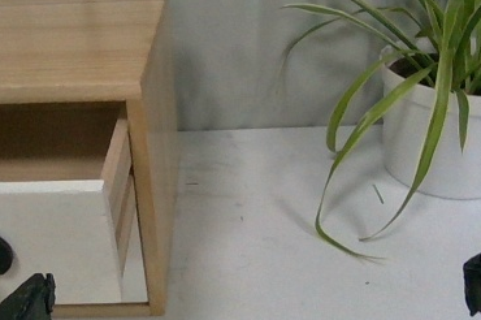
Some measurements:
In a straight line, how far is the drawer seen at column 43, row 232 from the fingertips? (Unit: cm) 18.0
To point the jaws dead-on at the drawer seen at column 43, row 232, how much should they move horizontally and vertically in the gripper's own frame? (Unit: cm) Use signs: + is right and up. -8.6, -9.1
